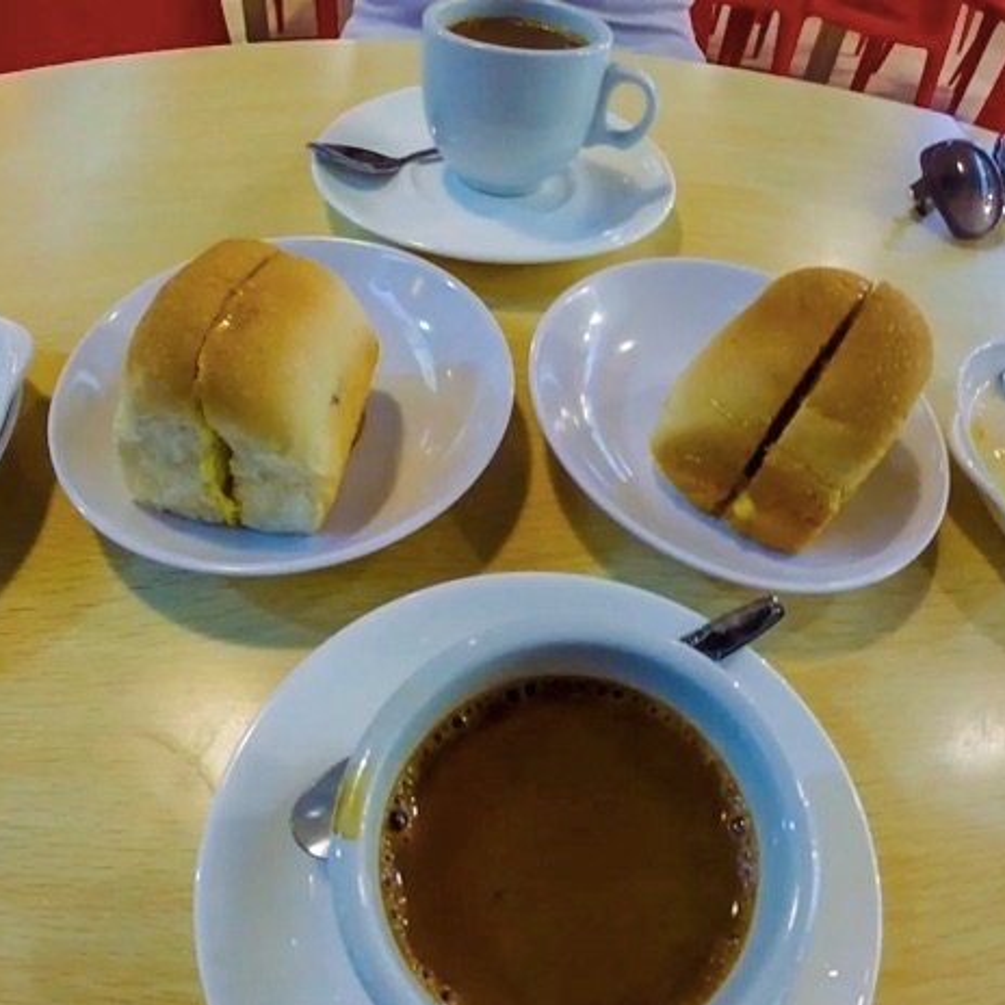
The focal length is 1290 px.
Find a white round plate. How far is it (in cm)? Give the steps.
Pixel: (388, 453)
Edges: (63, 488), (510, 371)
Apparent span = sqrt((510 - 63)^2 + (488 - 371)^2) = 462 px
Physical span: about 15.0 cm
Depth = focal length * physical span / apparent span = 1290 * 15.0 / 462 = 41.9 cm
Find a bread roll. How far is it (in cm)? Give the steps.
Pixel: (245, 390)
Edges: (206, 520), (284, 252)
Apparent span = sqrt((284 - 206)^2 + (520 - 252)^2) = 279 px
Physical span: about 8.2 cm
Depth = focal length * physical span / apparent span = 1290 * 8.2 / 279 = 37.9 cm
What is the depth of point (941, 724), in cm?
37.9
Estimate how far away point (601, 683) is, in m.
0.327
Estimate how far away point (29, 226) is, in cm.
49.9
